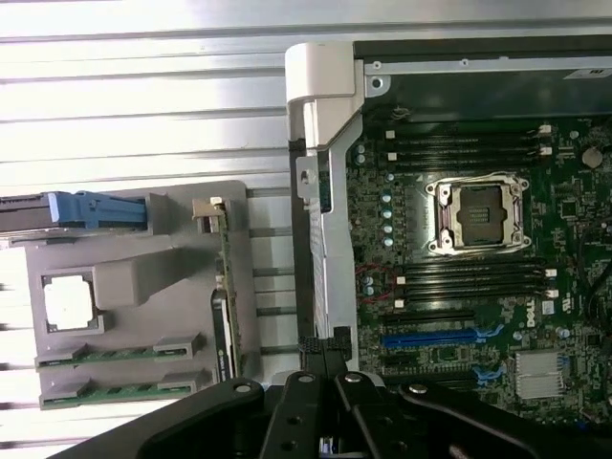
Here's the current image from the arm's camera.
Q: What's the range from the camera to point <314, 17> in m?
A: 0.371 meters
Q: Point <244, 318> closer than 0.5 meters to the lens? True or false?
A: True
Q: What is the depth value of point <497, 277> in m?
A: 0.365 meters
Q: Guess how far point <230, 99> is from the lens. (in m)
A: 0.373 meters
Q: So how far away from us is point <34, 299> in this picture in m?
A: 0.365 meters
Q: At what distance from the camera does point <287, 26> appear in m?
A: 0.372 meters
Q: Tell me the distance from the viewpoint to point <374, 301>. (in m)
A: 0.363 meters
